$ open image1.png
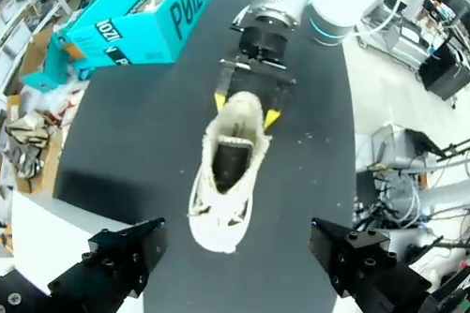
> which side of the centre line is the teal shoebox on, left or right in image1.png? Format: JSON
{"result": "left"}
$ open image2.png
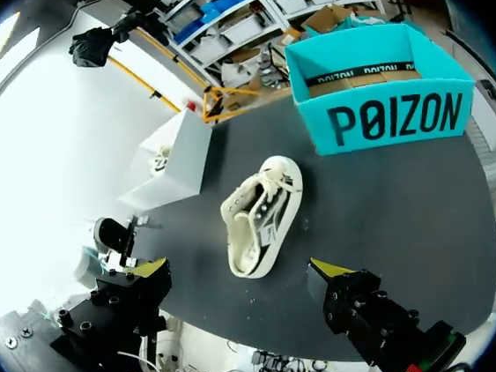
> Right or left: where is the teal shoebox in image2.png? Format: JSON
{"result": "right"}
